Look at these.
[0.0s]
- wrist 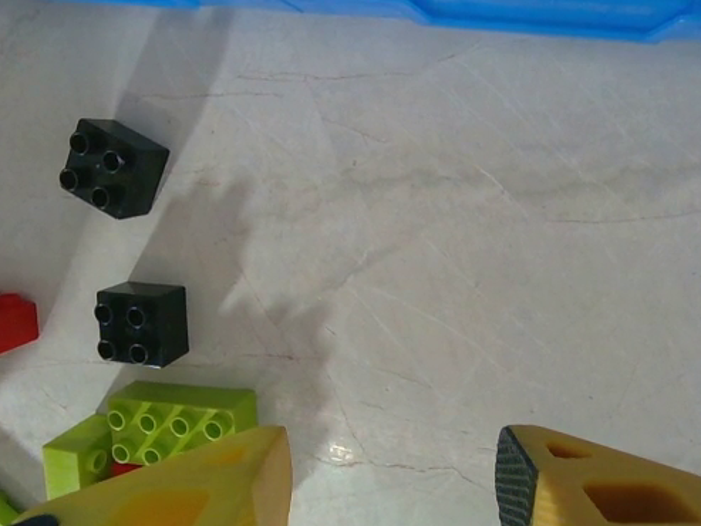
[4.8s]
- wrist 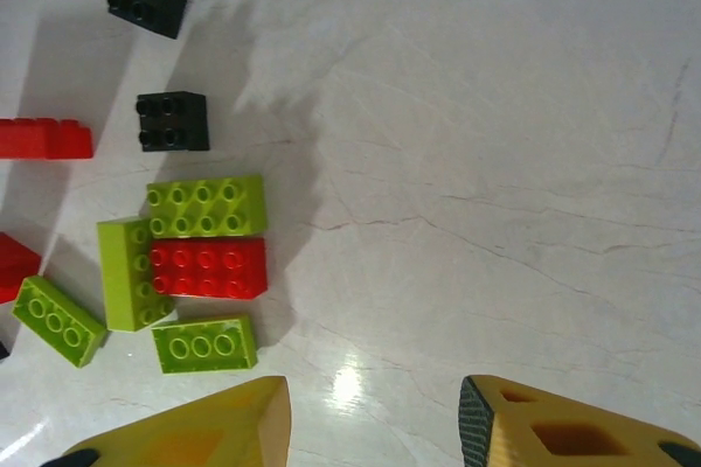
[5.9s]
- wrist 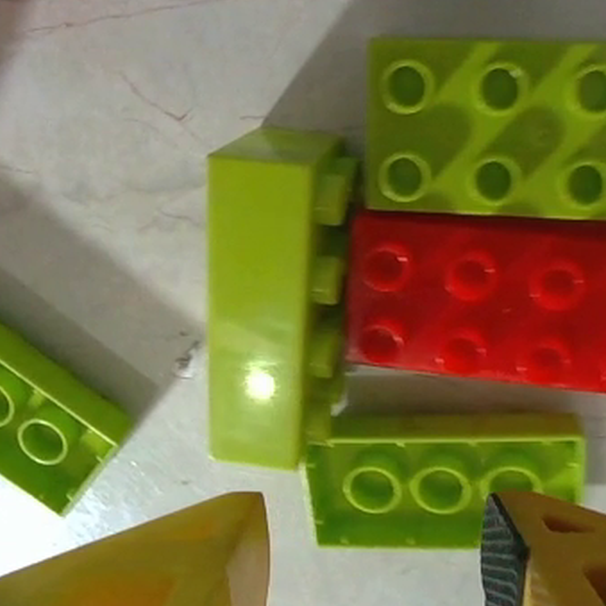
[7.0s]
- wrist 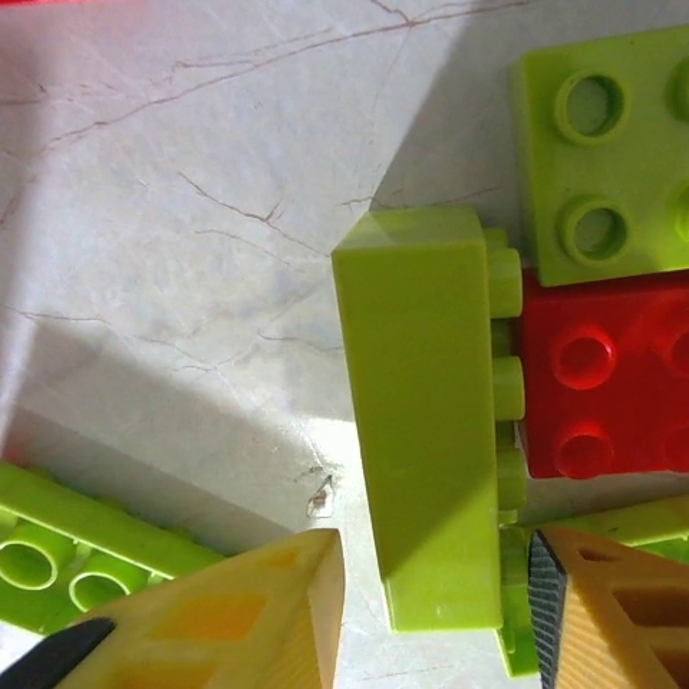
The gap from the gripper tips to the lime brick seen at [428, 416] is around 0.03 m.
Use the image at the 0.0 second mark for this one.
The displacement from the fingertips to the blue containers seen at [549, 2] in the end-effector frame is 0.04 m right, 0.07 m up and 0.09 m forward.
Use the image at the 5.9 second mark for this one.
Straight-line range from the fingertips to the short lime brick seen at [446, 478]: 0.07 m.
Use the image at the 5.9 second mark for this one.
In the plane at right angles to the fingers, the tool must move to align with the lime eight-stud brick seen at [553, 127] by 0.03 m right and 0.04 m up.
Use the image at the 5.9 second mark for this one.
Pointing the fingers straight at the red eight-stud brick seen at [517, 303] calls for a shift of 0.03 m right and 0.01 m up.
